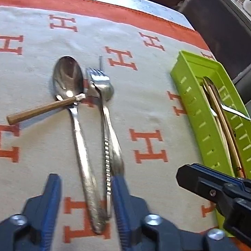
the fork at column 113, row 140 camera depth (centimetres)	24
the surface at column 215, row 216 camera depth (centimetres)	25
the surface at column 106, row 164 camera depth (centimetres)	22
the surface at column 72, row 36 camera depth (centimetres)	31
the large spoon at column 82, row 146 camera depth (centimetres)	22
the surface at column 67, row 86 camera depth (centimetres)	23
